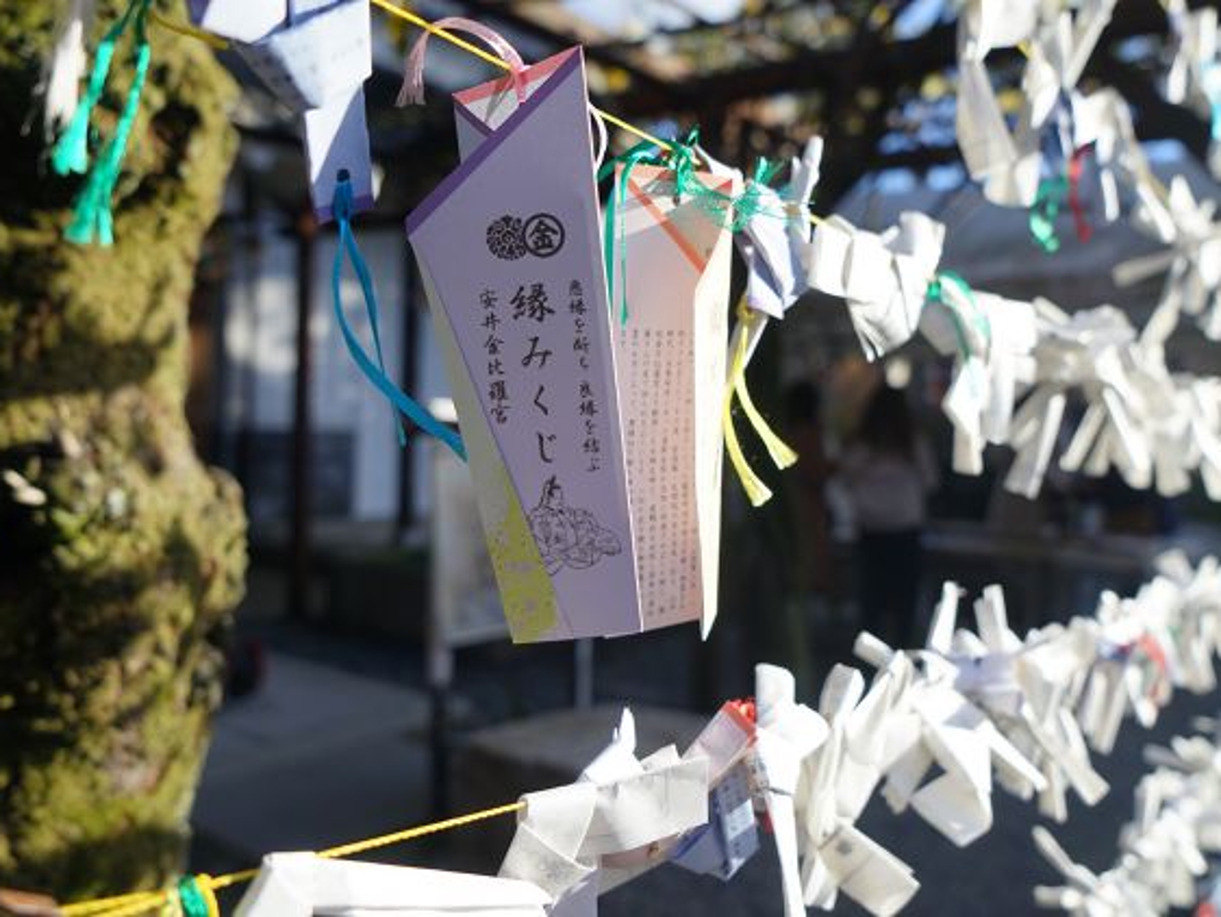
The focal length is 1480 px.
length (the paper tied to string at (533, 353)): 16.6 centimetres.
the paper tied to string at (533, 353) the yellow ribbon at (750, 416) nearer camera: The paper tied to string.
